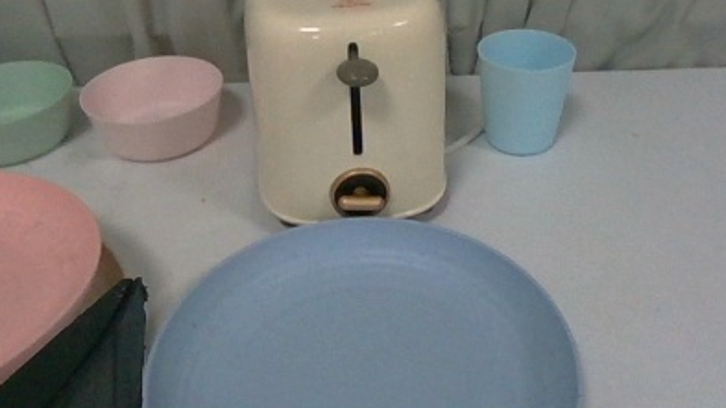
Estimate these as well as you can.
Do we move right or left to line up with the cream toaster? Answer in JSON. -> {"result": "left"}
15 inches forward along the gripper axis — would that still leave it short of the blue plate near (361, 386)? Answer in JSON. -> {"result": false}
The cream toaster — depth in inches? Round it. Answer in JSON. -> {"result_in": 18}
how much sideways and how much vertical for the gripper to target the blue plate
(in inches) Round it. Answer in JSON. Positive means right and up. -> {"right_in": 0, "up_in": -10}
